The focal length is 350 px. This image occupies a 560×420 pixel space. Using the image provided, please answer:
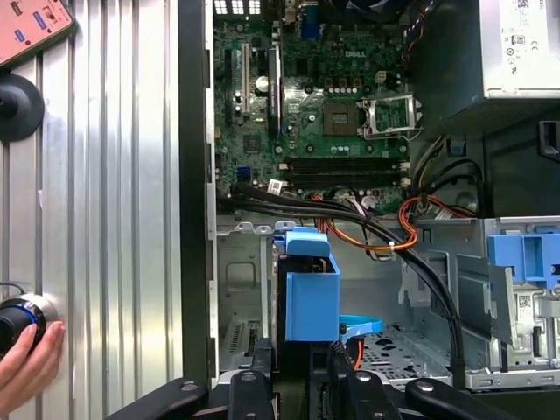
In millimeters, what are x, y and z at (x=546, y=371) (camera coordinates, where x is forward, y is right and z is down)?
(282, 220, 130)

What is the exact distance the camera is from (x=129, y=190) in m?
0.432

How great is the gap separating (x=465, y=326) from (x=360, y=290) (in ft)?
0.474

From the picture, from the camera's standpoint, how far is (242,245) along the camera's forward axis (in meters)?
0.435

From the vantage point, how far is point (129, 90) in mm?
438

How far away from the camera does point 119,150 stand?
1.423 feet

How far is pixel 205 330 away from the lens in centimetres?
26.2

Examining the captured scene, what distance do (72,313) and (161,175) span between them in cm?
20.4

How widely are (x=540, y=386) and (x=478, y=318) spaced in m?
0.068

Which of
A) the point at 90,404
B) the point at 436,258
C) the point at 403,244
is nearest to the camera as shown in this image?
the point at 403,244

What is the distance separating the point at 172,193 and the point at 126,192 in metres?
0.058

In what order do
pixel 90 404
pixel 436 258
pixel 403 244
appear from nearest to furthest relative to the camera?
pixel 403 244, pixel 436 258, pixel 90 404

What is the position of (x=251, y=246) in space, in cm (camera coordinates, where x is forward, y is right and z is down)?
(43.6, -3.6, 4.1)

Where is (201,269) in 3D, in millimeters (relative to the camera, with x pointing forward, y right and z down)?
(264, -60, 42)

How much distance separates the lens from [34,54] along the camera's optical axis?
43.5cm

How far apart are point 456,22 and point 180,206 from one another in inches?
12.44

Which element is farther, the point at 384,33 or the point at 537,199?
the point at 384,33

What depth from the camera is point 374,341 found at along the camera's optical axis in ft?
1.306

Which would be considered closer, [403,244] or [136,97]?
[403,244]

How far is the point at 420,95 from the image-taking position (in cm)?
41.5

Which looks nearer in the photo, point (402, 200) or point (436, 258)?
point (436, 258)

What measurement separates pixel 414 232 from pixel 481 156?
0.580 feet

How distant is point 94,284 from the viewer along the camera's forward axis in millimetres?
426
